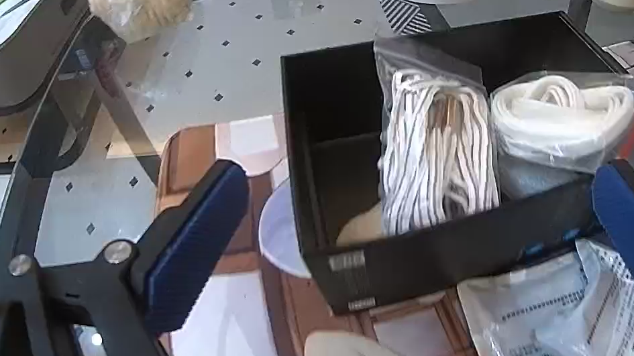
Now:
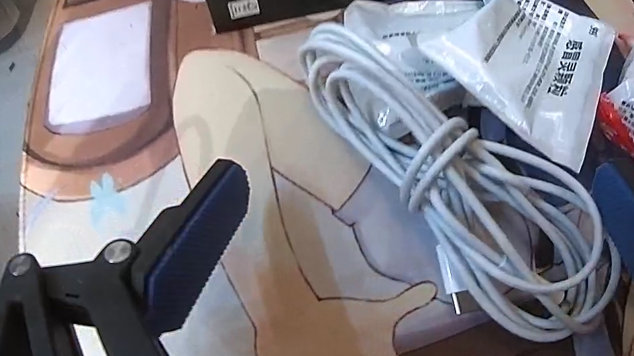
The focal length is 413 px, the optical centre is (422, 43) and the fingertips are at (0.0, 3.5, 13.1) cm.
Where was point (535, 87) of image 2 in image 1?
[623, 349]
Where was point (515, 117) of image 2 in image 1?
out of view
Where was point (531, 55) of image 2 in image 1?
[622, 321]
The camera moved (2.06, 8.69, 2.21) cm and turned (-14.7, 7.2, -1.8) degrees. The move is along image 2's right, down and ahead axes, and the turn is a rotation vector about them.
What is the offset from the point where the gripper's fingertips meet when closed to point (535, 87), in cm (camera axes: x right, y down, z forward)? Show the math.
Match in image 1: (623, 349)
Lens distortion: too large to triangulate
Estimated depth ≈ 13.6 cm
Right of the camera = (x - centre x) · depth / focal length = (535 - 422) · 13.6 / 413 = 3.7 cm
Down from the camera = (y - centre y) · depth / focal length = (87 - 43) · 13.6 / 413 = 1.4 cm
From the fingertips = (right, down, depth) - fingertips = (3.7, 1.4, 13.6) - (0.0, 3.5, 13.1) = (3.7, -2.1, 0.5) cm
Between the fingers? maybe
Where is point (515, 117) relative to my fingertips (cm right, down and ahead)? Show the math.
Match in image 1: out of view, so can't triangulate
Estimated depth ≈ 12.4 cm
Right of the camera = (x - centre x) · depth / focal length = (515 - 422) · 12.4 / 413 = 2.8 cm
Down from the camera = (y - centre y) · depth / focal length = (117 - 43) · 12.4 / 413 = 2.2 cm
From the fingertips = (right, down, depth) - fingertips = (2.8, 2.2, 12.4) - (0.0, 3.5, 13.1) = (2.8, -1.3, -0.7) cm
Between the fingers? maybe
